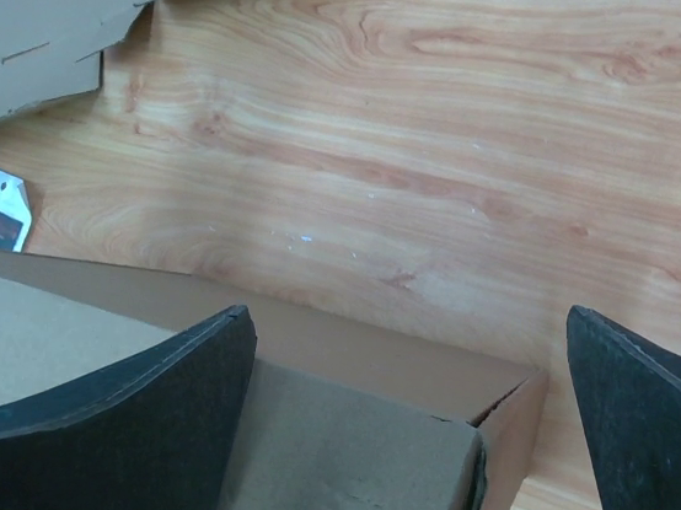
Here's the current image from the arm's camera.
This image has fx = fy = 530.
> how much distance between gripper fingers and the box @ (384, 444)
It's 4 cm.
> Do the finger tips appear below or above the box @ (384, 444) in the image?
In the image, the finger tips are above the box @ (384, 444).
